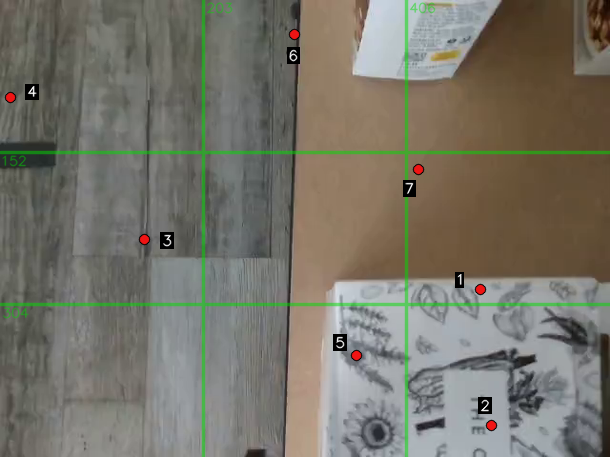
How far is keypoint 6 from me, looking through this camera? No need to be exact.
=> Maybe 0.41 metres.
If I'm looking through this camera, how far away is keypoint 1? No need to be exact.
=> The depth is 0.14 metres.
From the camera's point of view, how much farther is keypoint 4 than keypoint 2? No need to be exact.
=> That's about 0.28 metres.
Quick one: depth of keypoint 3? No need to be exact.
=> Roughly 0.40 metres from the viewpoint.
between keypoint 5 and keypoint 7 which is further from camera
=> Keypoint 7 is further.
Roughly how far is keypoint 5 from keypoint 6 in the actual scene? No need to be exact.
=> Approximately 0.33 metres.
